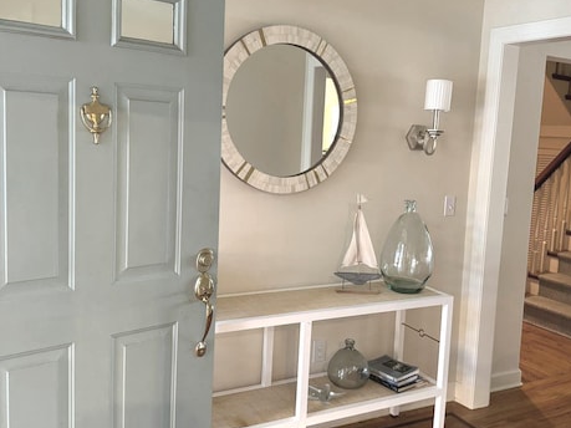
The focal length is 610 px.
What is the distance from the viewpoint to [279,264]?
279 centimetres

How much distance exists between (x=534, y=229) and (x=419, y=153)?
2.59 metres

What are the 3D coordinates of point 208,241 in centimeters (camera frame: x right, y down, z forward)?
(-25, 9, 203)

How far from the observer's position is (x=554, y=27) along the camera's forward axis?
2781 mm

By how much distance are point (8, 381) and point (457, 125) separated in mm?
2425

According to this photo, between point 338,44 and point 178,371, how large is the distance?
1.62 meters

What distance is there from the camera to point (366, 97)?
290cm

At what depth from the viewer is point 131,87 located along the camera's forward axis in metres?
1.81

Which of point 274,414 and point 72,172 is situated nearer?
point 72,172

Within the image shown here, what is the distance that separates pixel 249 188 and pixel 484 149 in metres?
1.35

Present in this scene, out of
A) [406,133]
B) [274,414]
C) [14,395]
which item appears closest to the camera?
[14,395]

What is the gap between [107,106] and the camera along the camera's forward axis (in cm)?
178

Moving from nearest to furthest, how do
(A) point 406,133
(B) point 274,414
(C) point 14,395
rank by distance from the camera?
(C) point 14,395 < (B) point 274,414 < (A) point 406,133

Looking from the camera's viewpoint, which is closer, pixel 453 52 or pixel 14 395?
pixel 14 395

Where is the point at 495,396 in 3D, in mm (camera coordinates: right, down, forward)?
(1236, 1072, 3495)

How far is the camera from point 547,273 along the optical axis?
16.9 feet

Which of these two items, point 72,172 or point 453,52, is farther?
point 453,52

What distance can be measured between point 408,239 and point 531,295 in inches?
110

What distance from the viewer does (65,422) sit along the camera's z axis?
1834mm

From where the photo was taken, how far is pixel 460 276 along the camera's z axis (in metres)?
3.33

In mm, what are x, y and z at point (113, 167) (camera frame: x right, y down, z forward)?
(-500, -136, 1824)

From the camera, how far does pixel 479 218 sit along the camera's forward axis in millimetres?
3240

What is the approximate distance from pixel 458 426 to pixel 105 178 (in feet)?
7.46
